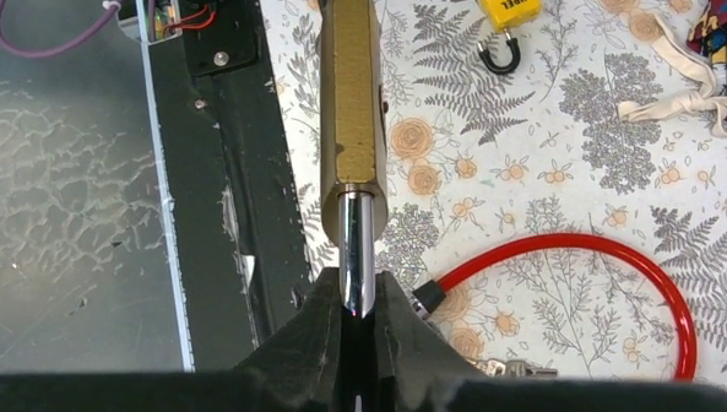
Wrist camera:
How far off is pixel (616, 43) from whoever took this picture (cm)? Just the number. 48.4
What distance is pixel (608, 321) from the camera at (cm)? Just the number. 43.3
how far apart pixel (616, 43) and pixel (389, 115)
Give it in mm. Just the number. 217
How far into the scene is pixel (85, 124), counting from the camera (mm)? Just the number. 530
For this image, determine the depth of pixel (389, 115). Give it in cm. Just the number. 49.5
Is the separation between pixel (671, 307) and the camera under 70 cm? yes
